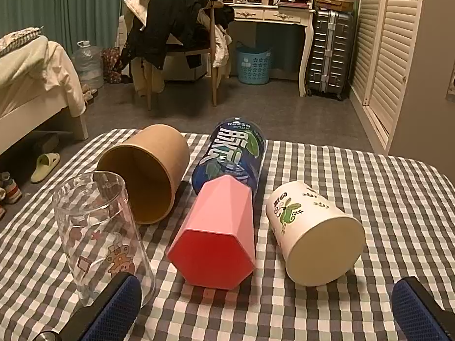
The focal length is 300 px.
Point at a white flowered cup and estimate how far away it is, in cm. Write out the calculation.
Location: (317, 234)
Opposite edges: (278, 243), (353, 217)
Apparent size = √((353 - 278)² + (243 - 217)²) = 79 px
Physical size ≈ 6.3 cm
Distance = focal length × physical size / apparent size = 300 × 6.3 / 79 = 23.9 cm
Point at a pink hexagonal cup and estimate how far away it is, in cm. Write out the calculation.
Location: (216, 239)
Opposite edges: (186, 217), (254, 253)
Apparent size = √((254 - 186)² + (253 - 217)²) = 77 px
Physical size ≈ 5.9 cm
Distance = focal length × physical size / apparent size = 300 × 5.9 / 77 = 23.0 cm
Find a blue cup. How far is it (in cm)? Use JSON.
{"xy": [230, 153], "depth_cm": 29.9}
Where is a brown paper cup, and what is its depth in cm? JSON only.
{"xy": [145, 173], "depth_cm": 34.6}
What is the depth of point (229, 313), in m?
0.220
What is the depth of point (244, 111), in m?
1.970
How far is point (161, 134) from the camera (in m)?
0.305
